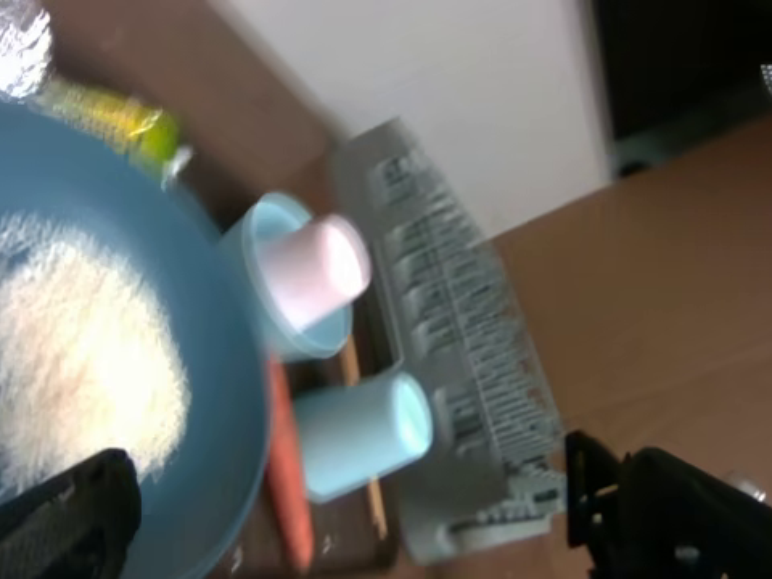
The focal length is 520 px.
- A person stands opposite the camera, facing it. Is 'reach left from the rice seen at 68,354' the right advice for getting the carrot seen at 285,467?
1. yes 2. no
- 1.
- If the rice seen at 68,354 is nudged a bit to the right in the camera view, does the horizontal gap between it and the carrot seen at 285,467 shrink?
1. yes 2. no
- 1.
